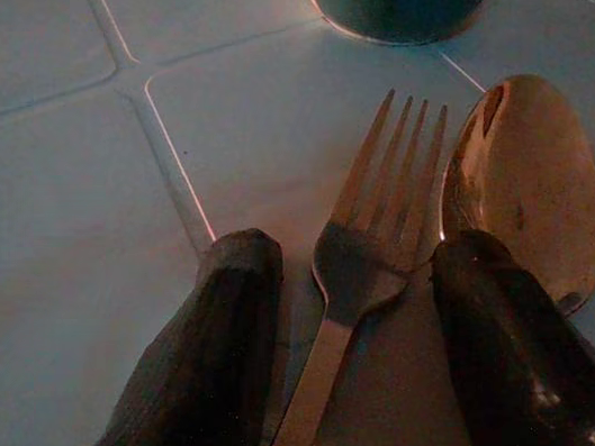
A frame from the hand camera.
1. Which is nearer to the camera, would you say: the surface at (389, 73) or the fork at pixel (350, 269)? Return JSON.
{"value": "fork at pixel (350, 269)"}
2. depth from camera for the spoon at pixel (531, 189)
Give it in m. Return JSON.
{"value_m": 0.110}
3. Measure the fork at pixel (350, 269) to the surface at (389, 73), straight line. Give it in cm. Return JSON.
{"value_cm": 8.3}
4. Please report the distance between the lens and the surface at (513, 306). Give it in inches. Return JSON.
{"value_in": 2.7}
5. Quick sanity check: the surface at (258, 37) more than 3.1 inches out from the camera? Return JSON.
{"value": true}
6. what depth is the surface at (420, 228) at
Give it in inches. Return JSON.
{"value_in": 4.4}
